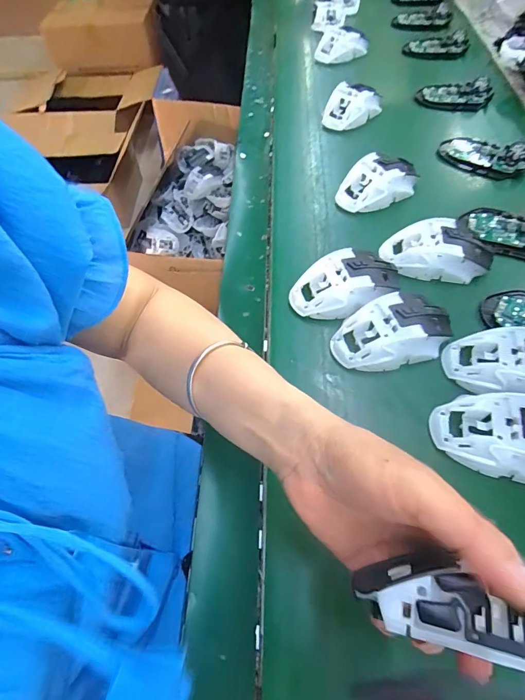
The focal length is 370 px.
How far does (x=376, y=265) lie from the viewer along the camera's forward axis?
1.278 ft

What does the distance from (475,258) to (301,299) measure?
188 mm

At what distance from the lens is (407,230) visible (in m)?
0.417

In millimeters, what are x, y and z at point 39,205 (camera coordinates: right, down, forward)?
(-113, -73, 190)

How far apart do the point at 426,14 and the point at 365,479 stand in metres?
0.978

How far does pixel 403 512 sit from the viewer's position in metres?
0.166

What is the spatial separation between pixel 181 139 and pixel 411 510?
1.156 m

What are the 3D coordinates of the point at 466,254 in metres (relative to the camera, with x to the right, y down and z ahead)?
(0.212, -0.100, 0.389)

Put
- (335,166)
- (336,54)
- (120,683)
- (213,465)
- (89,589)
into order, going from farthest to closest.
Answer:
1. (336,54)
2. (335,166)
3. (213,465)
4. (89,589)
5. (120,683)

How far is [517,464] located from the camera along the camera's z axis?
0.940ft

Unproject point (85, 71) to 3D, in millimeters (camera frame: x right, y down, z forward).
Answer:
(-845, -1329, 1791)

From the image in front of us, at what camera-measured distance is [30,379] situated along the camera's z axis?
195 mm

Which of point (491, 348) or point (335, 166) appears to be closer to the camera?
point (491, 348)

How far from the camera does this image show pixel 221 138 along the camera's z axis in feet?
3.246

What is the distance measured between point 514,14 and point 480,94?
0.336 metres

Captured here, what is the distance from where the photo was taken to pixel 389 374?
369 mm

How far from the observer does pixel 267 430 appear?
0.225m

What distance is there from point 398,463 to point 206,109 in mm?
1052

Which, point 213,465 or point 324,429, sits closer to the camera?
point 324,429

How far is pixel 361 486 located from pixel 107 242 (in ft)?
0.696

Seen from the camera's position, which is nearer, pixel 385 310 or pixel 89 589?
pixel 89 589

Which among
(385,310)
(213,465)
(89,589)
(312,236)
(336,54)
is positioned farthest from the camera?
(336,54)

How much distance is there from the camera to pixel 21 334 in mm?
196
